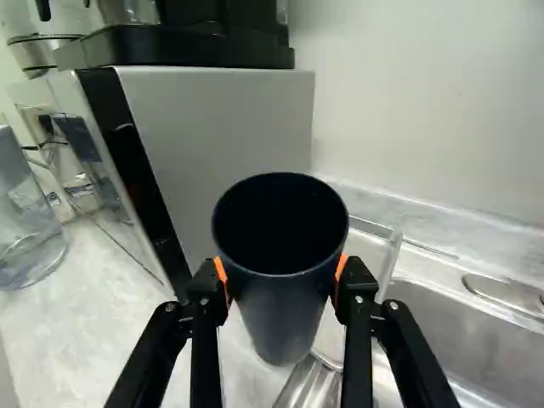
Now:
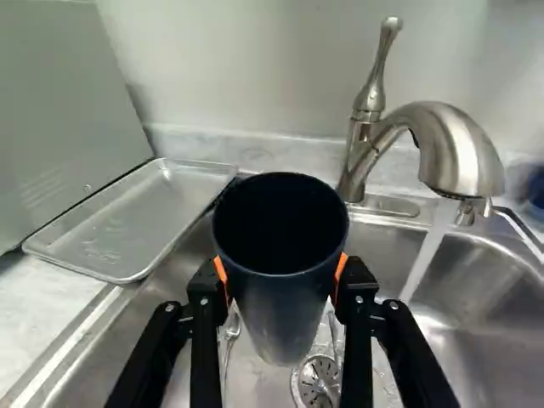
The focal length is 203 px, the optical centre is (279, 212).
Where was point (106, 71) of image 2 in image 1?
[307, 132]
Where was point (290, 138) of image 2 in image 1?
[479, 219]
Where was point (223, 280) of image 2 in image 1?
on the gripper
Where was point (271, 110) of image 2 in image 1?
[461, 184]
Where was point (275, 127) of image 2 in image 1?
[458, 201]
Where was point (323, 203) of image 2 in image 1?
moved
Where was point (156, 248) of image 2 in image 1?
hidden
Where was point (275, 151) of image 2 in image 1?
[452, 227]
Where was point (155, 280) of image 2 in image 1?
hidden
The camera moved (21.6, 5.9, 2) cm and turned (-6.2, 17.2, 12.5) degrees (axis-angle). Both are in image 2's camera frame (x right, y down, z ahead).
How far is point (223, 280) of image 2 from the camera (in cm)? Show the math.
Match in image 1: it moves with the camera, so can't triangulate
Depth by eye: about 13.2 cm
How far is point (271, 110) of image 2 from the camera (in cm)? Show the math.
Match in image 1: (461, 184)
Lens distortion: small
With the camera's turn undone = (461, 184) rotated by (6.2, -17.2, -12.5) degrees = (366, 141)
Shift in x = 366 - 271 = 95 px
Pixels from centre = 366 - 279 = 87 px
Depth = (focal length * move right - pixels from centre * move ahead) / shift = (203 * 21.6 - 87 * 2) / 95 = (4384.8 - 174) / 95 = 4210.8 / 95 = 44.3 cm
